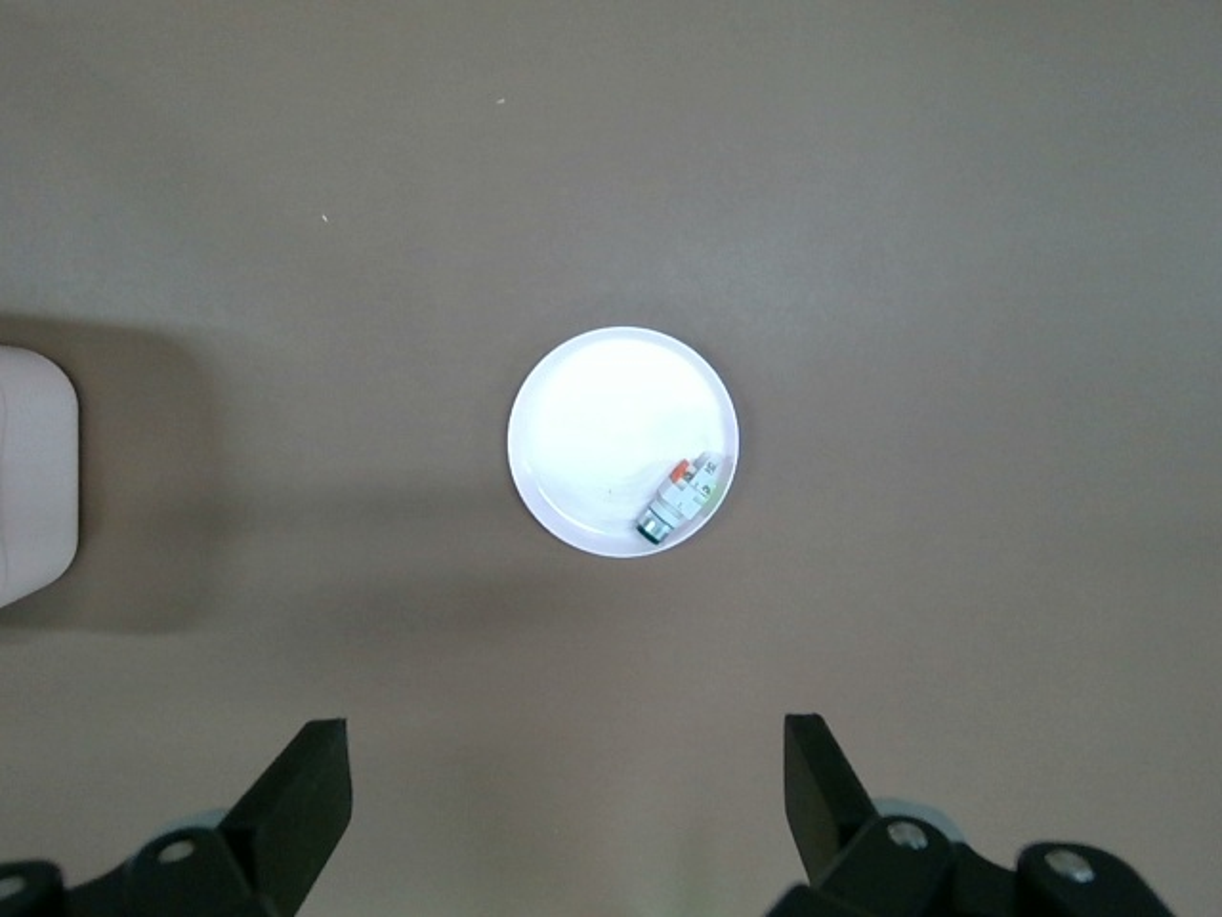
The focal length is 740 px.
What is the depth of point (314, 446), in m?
0.61
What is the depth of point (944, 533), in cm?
61.8
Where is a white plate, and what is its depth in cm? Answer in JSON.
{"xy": [621, 402], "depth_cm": 60.2}
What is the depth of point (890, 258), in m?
0.59
